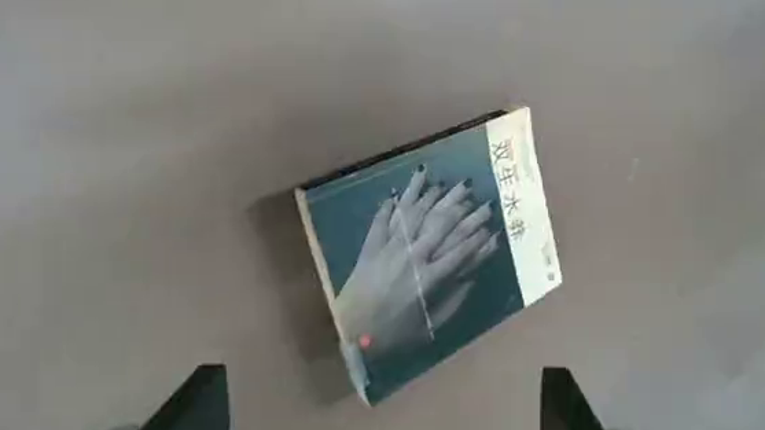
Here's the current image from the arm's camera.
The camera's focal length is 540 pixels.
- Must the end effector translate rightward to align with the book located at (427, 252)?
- Yes.
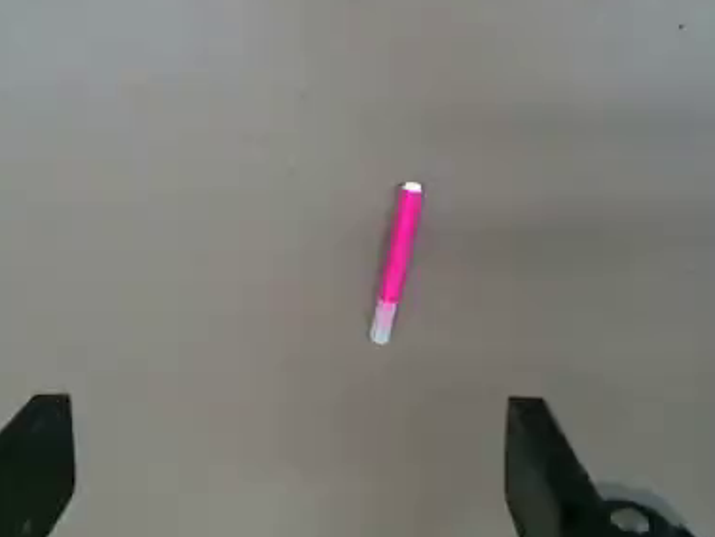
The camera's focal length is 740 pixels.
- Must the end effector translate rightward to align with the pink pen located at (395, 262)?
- Yes.
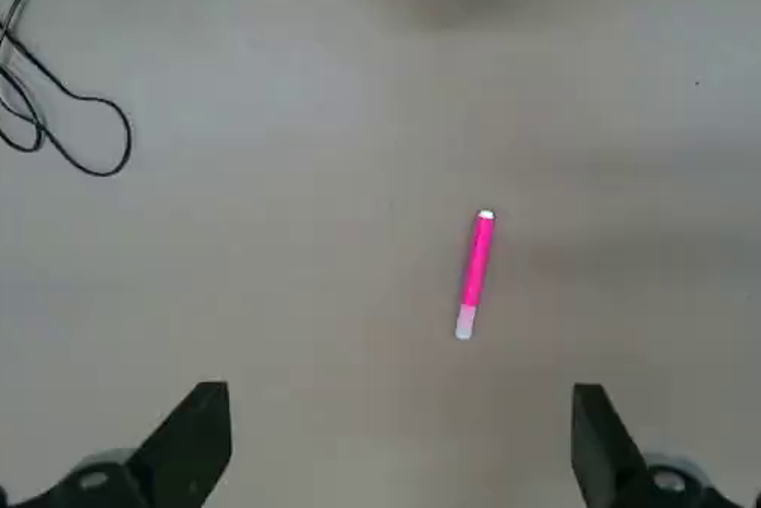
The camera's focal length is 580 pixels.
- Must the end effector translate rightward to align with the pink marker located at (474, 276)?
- Yes.
